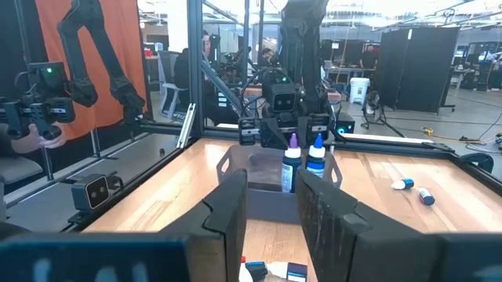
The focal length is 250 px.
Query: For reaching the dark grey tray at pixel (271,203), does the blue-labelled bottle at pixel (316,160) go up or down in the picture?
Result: down
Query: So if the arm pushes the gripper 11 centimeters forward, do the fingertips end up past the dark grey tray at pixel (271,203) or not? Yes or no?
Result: No
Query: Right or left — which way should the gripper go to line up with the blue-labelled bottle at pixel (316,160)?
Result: right
